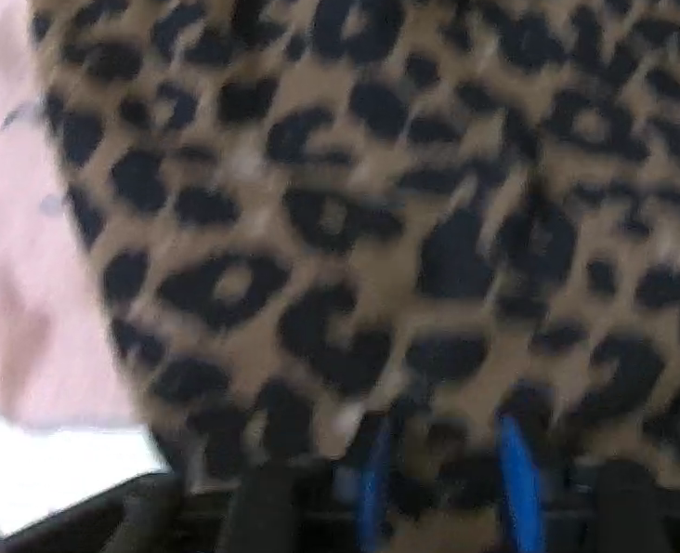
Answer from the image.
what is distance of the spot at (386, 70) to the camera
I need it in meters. 0.174
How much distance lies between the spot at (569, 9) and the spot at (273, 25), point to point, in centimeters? 8.7
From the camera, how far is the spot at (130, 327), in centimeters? 15.7
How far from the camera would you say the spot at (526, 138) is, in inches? 6.8
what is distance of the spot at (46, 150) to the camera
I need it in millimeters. 201
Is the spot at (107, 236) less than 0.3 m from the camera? Yes
